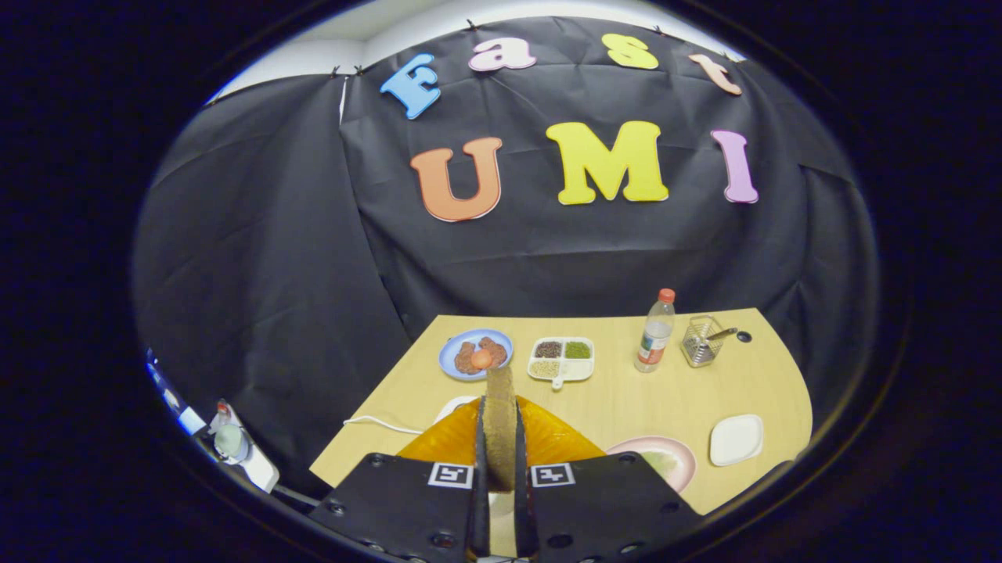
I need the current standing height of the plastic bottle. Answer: The plastic bottle stands 0.230 metres high.
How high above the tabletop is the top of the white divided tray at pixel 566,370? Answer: The top of the white divided tray at pixel 566,370 is 0.018 metres above the tabletop.
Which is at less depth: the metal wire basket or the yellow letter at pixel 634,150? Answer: Of the metal wire basket and the yellow letter at pixel 634,150, nearest the camera position is the metal wire basket.
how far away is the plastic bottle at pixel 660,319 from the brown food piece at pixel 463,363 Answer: The Euclidean distance from the brown food piece at pixel 463,363 to the plastic bottle at pixel 660,319 measures 0.485 metres.
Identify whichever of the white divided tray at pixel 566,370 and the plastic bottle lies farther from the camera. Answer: In this photo, of the white divided tray at pixel 566,370 and the plastic bottle, the more distant one is the white divided tray.
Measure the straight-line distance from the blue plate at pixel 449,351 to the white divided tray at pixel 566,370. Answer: The estimated distance from the white divided tray at pixel 566,370 to the blue plate at pixel 449,351 is 0.325 metres.
